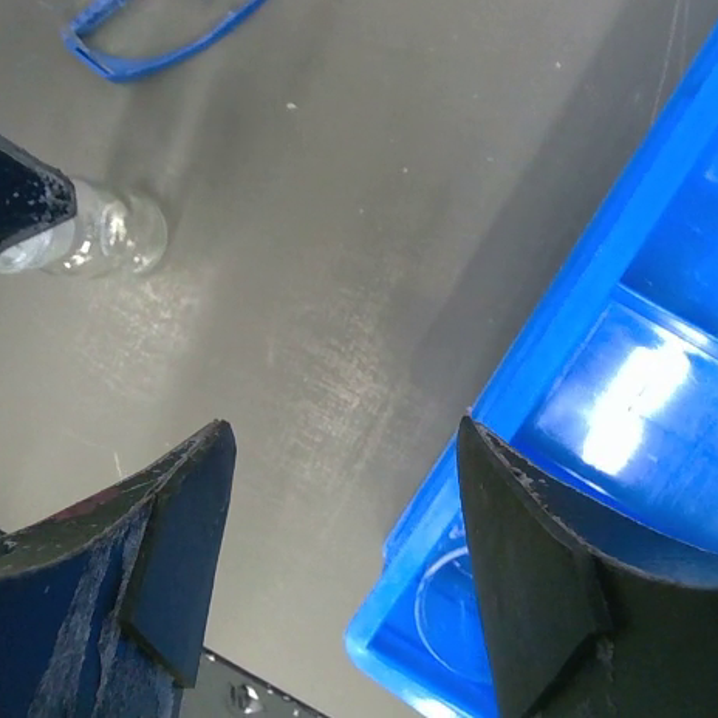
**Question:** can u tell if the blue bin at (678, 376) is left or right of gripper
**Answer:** Right.

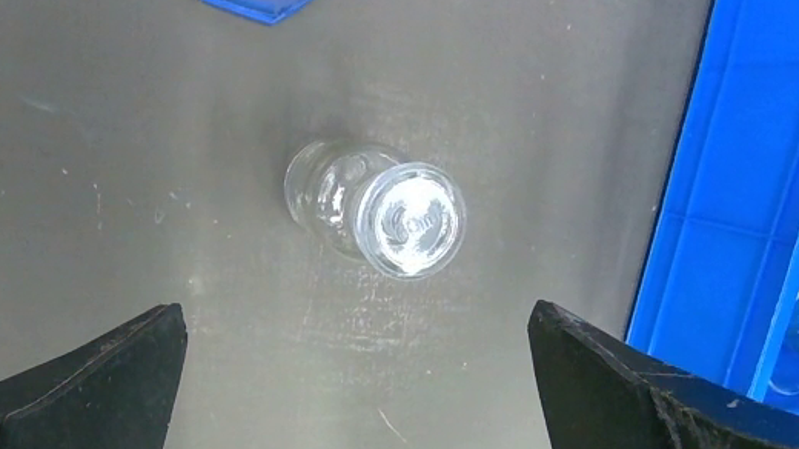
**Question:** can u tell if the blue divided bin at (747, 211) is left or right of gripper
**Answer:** Right.

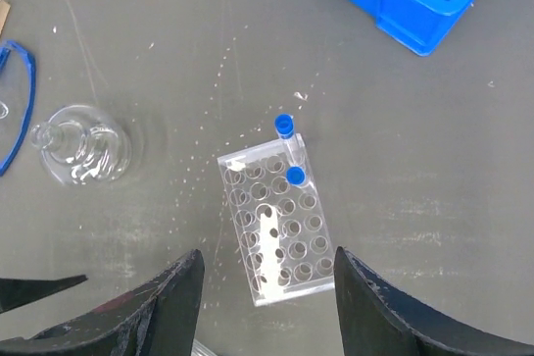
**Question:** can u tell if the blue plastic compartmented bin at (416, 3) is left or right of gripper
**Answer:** Right.

